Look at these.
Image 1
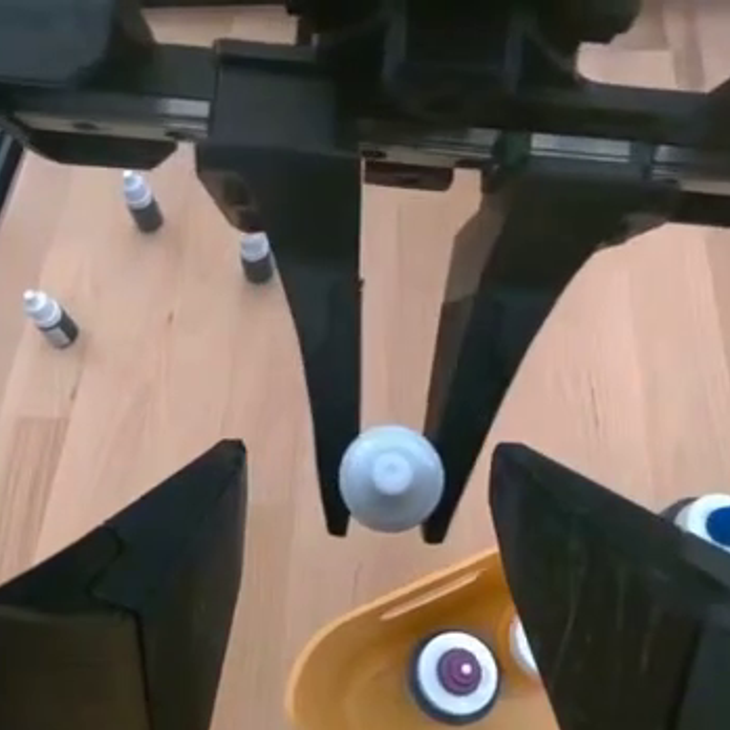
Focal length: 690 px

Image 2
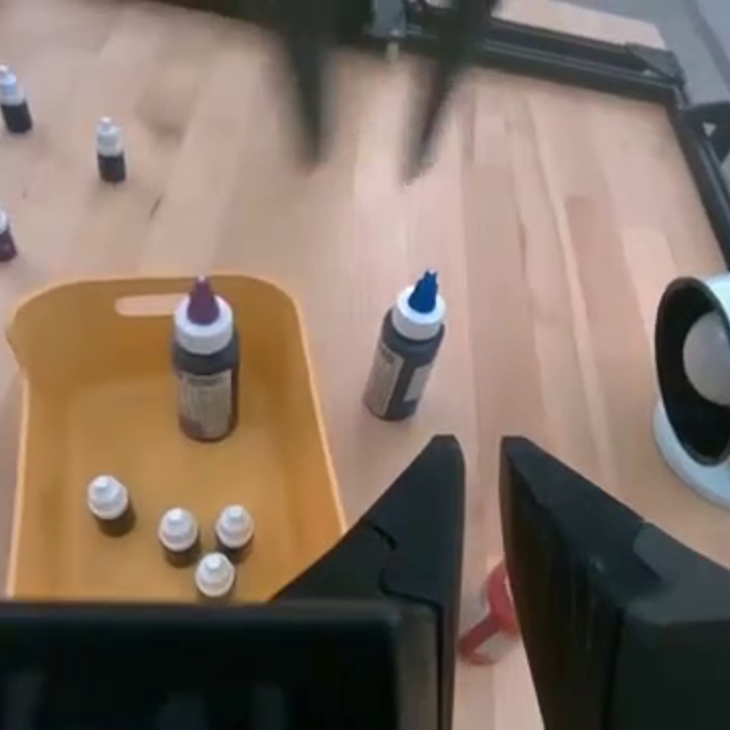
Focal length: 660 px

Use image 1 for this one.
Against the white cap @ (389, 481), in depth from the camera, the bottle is farther.
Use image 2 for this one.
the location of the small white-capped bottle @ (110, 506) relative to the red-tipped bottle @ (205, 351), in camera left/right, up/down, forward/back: 4.5 cm left, 7.4 cm down and 0.4 cm back
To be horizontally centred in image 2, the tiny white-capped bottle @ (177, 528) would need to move right.
